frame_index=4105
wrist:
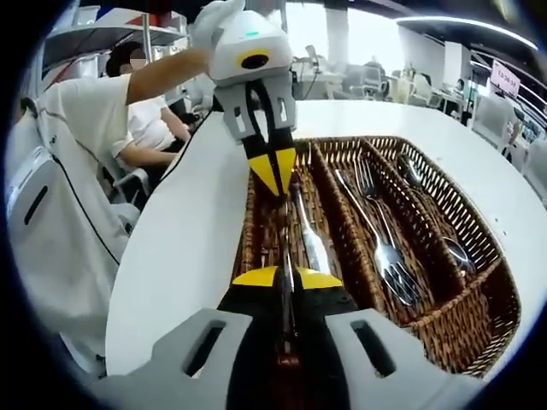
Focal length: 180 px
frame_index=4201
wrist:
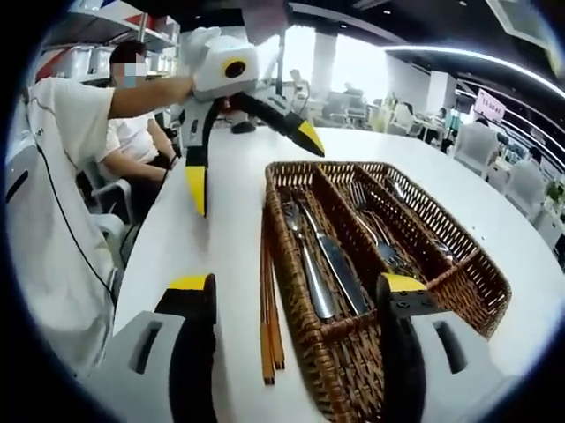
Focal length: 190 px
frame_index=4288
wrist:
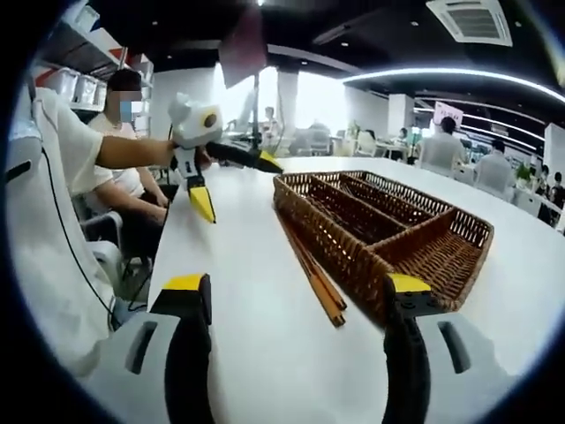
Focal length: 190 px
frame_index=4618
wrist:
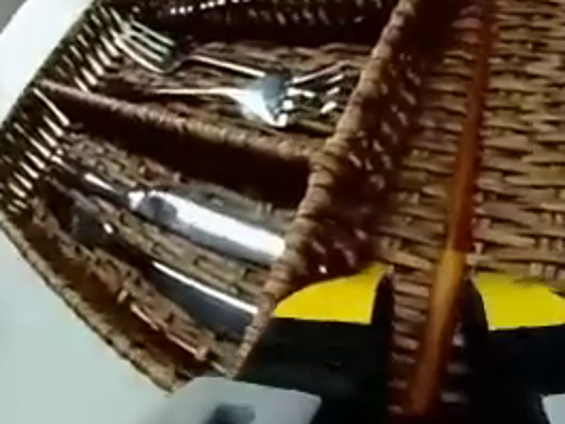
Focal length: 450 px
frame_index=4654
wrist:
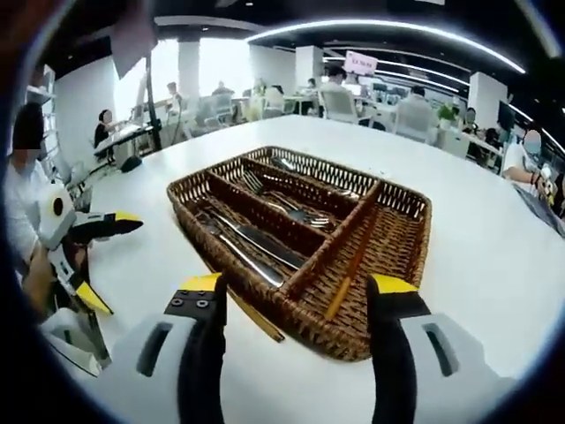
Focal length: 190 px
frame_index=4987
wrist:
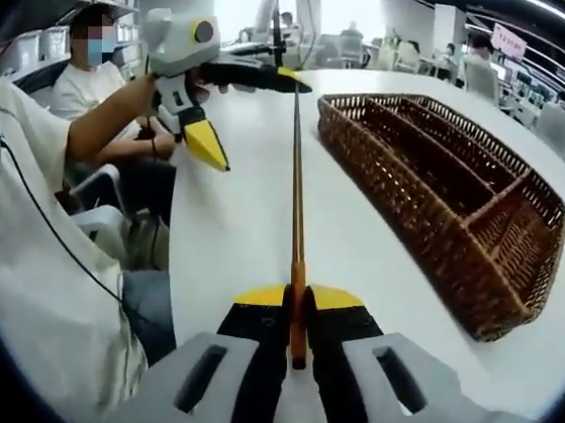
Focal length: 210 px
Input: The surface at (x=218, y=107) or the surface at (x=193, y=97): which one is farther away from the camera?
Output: the surface at (x=218, y=107)
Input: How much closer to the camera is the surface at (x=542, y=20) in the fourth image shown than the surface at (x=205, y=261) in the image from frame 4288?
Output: 2.6 cm
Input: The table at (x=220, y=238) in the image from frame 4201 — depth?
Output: 22.3 cm
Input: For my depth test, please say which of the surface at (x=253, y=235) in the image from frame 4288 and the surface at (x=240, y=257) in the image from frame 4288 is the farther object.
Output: the surface at (x=253, y=235) in the image from frame 4288
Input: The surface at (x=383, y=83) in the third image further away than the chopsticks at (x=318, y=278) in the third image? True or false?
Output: true
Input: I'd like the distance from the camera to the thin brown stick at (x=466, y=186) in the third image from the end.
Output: 15.3 cm
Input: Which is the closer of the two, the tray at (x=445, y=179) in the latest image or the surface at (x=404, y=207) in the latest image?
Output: the surface at (x=404, y=207) in the latest image
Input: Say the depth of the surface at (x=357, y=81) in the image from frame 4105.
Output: 249.7 cm
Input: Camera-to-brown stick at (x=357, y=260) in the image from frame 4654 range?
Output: 20.7 cm
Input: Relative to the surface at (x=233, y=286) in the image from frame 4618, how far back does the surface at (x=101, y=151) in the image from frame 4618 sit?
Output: 8.6 cm
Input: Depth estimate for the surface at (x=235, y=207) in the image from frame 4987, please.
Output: 20.1 cm
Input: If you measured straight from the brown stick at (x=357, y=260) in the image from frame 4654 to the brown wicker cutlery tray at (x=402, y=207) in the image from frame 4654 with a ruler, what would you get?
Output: 14.3 cm
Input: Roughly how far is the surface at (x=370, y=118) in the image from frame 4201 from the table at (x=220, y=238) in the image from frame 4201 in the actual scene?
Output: 384.0 cm
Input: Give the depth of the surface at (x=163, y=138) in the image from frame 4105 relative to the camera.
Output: 75.0 cm
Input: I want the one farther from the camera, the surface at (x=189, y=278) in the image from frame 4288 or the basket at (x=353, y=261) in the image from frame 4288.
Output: the basket at (x=353, y=261) in the image from frame 4288
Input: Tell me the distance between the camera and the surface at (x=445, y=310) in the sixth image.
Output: 11.5 cm
